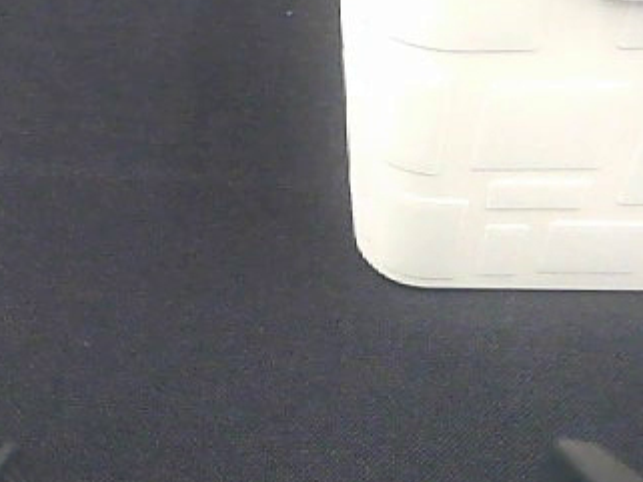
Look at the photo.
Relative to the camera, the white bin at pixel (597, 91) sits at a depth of 34 centimetres.
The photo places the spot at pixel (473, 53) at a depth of 33 centimetres.
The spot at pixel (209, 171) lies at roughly 48 centimetres from the camera.
